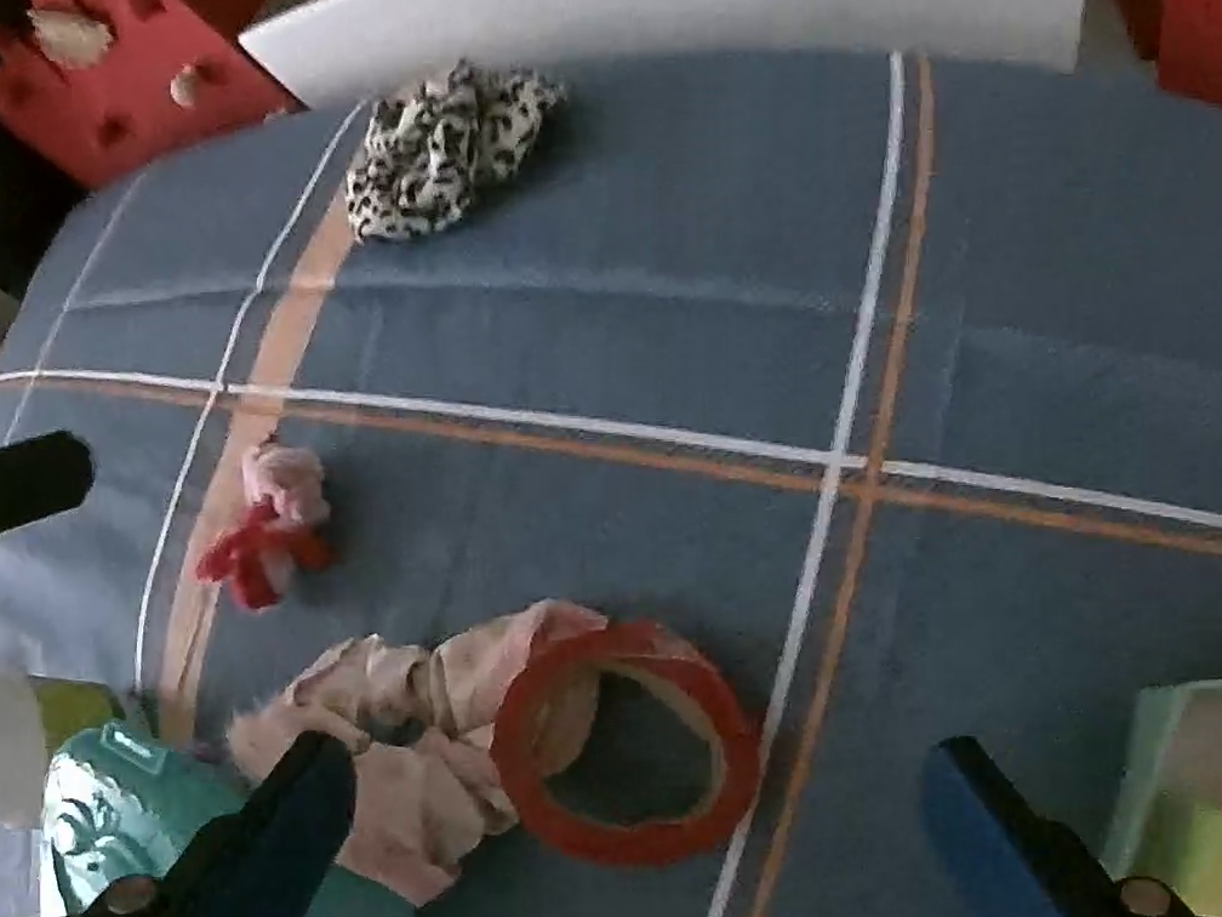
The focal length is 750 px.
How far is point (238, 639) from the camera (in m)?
0.23
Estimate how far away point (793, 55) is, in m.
0.22
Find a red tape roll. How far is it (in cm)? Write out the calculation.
Location: (633, 649)
Endpoints: (506, 791), (739, 705)
Apparent size = sqrt((739 - 506)^2 + (791 - 705)^2) = 248 px
Actual size ≈ 5.3 cm
Distance from the camera = focal length * actual size / apparent size = 750 * 5.3 / 248 = 16.0 cm
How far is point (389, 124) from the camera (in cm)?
22.5
